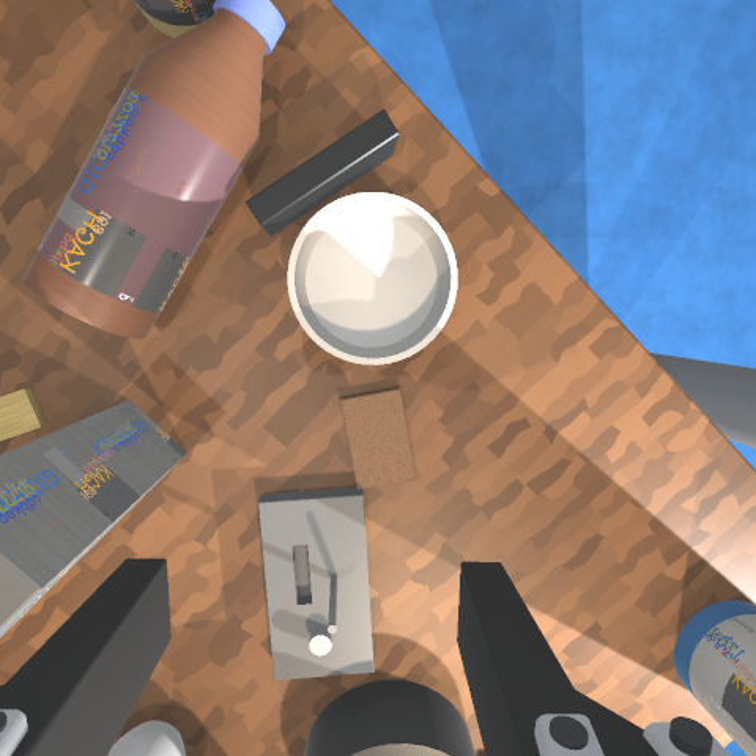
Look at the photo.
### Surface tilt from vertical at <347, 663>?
about 90°

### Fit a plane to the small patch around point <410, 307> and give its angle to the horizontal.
about 0°

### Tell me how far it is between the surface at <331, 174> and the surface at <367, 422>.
about 13 centimeters

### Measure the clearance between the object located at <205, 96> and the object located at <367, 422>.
about 10 centimeters

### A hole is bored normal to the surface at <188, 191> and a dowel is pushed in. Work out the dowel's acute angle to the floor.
about 44°

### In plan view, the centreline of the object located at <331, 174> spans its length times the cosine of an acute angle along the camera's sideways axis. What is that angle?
about 33°

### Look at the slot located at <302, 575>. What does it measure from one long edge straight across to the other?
about 1 centimeter

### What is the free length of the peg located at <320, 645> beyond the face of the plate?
about 1 centimeter

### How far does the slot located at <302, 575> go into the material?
about 1 centimeter

